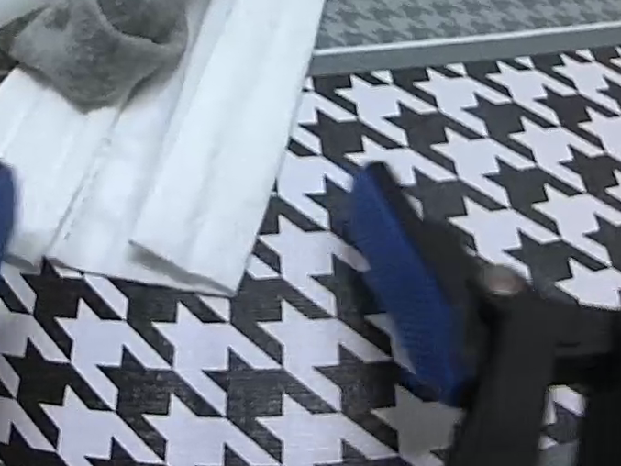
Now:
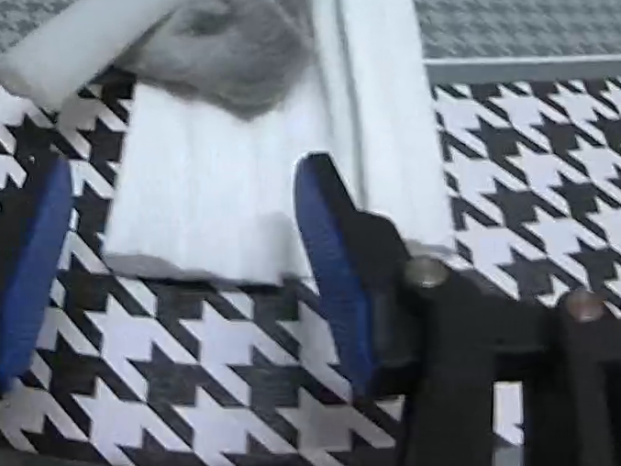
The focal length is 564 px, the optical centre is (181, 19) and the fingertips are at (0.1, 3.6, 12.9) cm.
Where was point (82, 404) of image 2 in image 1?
[49, 413]
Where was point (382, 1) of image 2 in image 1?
out of view
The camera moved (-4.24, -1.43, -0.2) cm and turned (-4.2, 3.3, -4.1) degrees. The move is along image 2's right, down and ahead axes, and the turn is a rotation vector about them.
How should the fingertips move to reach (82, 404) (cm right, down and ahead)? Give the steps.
Same point in image 1: (49, 413)
Lens distortion: too large to triangulate
Depth ≈ 11.3 cm
Right of the camera ≈ -2.4 cm
Down from the camera ≈ 9.4 cm
From the fingertips = (right, down, depth) − fingertips = (-2.4, 9.4, 11.3) − (0.1, 3.6, 12.9) = (-2.5, 5.8, -1.6) cm
Would the fingertips close on that exact spot? no
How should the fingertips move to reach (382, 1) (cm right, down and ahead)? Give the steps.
Same point in image 1: out of view, so can't triangulate
Depth ≈ 18.6 cm
Right of the camera ≈ 6.9 cm
Down from the camera ≈ -0.6 cm
From the fingertips = (right, down, depth) − fingertips = (6.9, -0.6, 18.6) − (0.1, 3.6, 12.9) = (6.8, -4.2, 5.7) cm
Would the fingertips close on that exact spot? no
